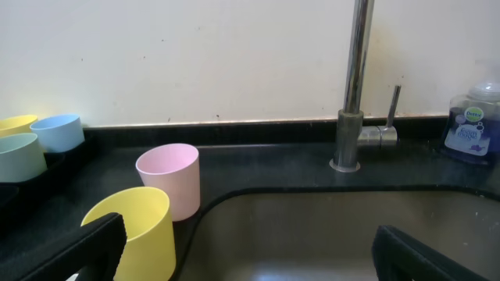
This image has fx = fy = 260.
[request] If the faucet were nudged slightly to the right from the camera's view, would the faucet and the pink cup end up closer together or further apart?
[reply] Further apart.
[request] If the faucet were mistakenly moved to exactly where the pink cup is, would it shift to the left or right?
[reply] Left.
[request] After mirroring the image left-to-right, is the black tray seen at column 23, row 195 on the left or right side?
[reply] Right.
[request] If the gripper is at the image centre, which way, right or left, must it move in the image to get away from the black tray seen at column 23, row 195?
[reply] Right.
